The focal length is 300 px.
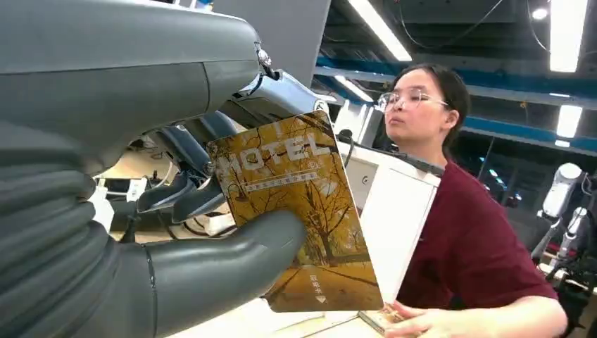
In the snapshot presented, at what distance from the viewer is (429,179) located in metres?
0.484

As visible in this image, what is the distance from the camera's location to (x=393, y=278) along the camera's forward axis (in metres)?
0.493

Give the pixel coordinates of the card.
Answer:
(299,210)

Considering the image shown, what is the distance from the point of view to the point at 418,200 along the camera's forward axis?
483 mm
